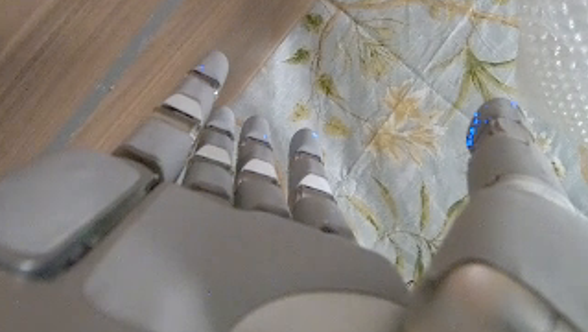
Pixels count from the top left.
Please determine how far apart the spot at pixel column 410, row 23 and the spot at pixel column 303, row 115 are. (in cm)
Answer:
18.1cm
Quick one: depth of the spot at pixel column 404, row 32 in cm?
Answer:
51.6cm
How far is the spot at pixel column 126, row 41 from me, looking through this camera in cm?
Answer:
30.0cm
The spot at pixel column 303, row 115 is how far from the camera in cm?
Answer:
56.0cm
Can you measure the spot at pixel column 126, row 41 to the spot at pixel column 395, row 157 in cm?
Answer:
35.5cm
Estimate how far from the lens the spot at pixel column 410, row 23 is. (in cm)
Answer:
51.4cm
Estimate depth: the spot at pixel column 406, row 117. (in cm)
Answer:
52.3cm
